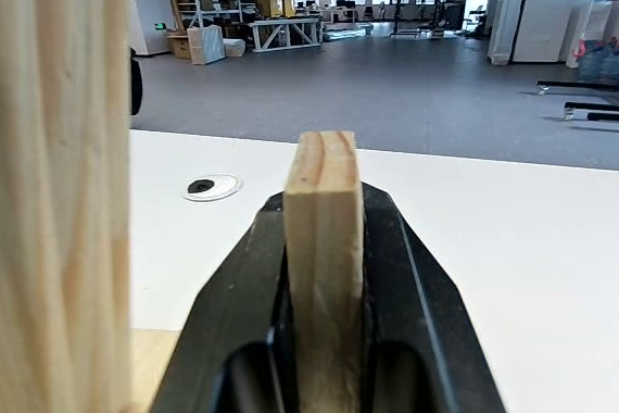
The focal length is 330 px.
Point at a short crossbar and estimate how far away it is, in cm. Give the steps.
Position in the image: (326, 258)
Edges: (288, 276), (362, 276)
Apparent span = 362 - 288 = 74 px
Physical span ≈ 1.3 cm
Depth = focal length * physical span / apparent span = 330 * 1.3 / 74 = 5.8 cm
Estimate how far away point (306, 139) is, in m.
0.072
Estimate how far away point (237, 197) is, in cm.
29.8
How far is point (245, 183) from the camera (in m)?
0.318
